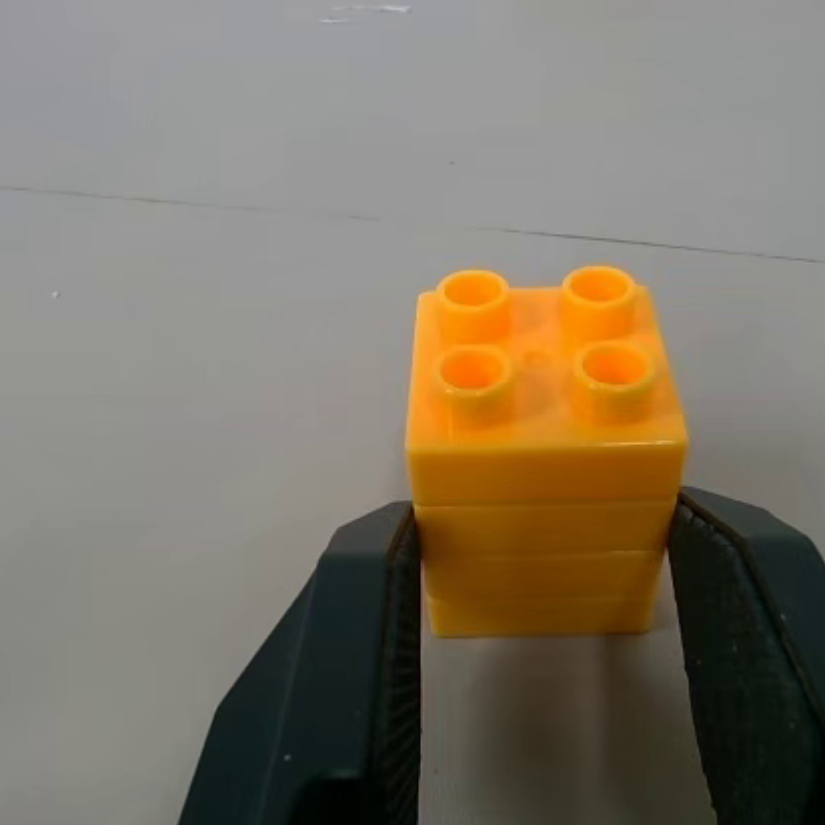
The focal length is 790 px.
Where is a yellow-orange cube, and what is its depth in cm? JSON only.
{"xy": [541, 449], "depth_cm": 8.6}
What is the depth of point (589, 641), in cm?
10.3
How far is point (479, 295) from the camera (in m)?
0.099
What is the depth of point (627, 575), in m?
0.104
